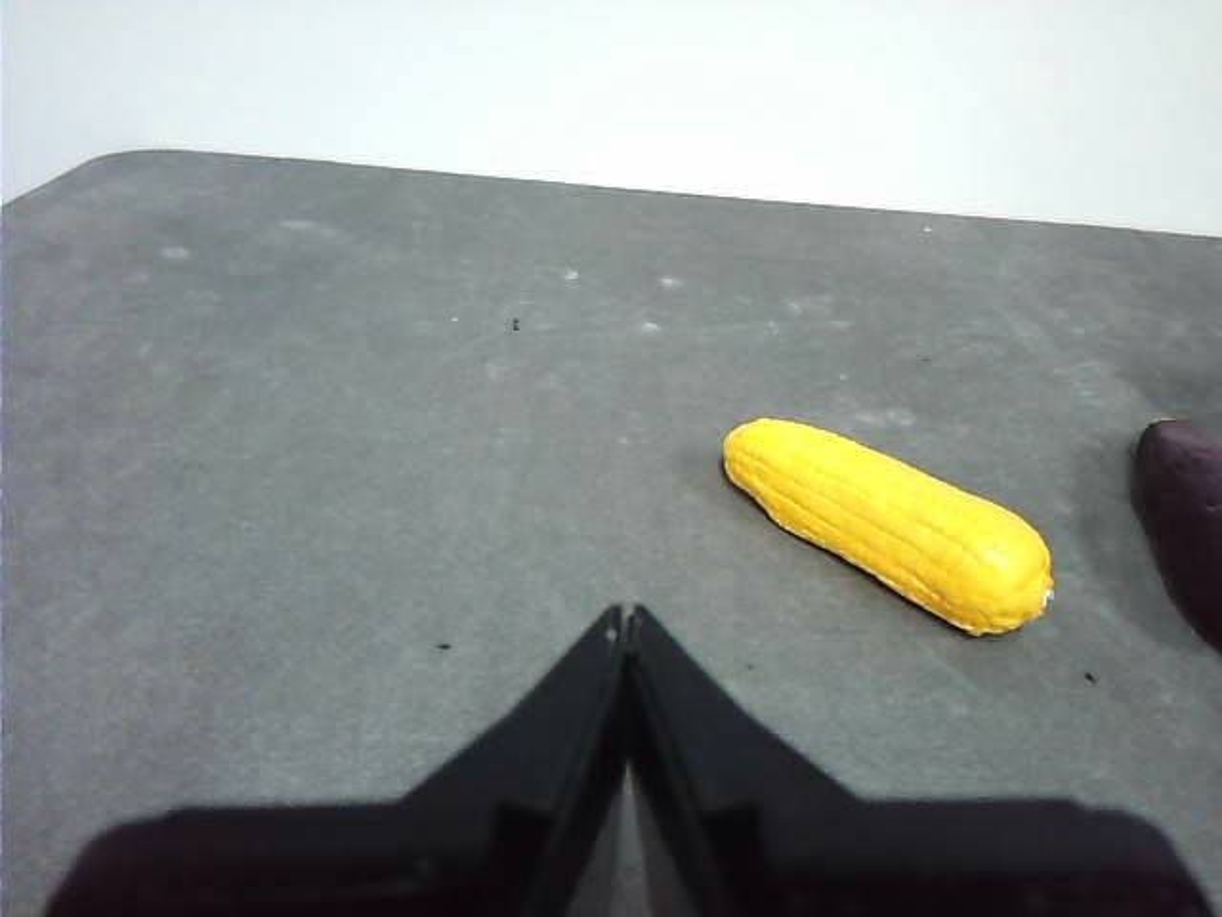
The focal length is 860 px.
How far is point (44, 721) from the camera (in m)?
0.24
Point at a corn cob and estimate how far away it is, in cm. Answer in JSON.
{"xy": [888, 522], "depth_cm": 30.9}
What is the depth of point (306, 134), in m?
0.66
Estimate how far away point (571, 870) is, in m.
0.09
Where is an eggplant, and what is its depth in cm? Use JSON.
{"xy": [1184, 518], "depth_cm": 34.5}
